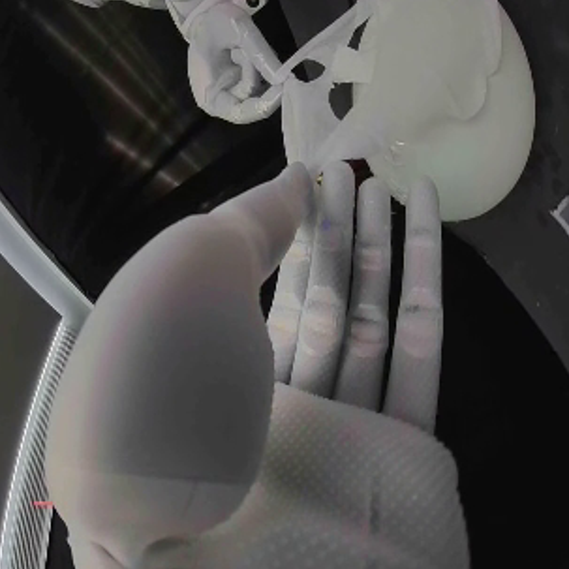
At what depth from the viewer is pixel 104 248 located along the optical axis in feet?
3.92

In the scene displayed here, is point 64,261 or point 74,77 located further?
point 64,261

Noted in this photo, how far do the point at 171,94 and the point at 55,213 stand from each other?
2.731ft

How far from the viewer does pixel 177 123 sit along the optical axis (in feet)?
3.25

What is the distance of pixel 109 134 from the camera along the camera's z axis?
895 mm

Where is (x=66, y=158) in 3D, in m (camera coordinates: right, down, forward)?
(-1.030, -0.483, 0.863)

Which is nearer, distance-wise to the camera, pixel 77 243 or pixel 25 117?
pixel 25 117

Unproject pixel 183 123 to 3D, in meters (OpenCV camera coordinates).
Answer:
(-0.445, -0.590, 0.997)

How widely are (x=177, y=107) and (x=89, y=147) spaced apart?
1.514 feet

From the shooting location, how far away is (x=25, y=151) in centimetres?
74.1

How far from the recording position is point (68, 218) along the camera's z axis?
1.02m

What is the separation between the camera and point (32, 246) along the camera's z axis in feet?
3.11

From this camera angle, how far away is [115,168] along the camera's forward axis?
99.1cm

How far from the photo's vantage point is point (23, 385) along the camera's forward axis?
771 mm

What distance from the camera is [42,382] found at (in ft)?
2.90

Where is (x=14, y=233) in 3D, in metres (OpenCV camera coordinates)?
(-1.413, -0.194, 0.834)

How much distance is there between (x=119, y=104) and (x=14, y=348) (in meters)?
1.09

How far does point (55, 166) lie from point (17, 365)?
2.721 feet

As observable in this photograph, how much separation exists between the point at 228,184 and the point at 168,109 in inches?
16.90

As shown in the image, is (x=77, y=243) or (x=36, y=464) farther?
(x=77, y=243)

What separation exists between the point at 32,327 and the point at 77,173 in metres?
0.70
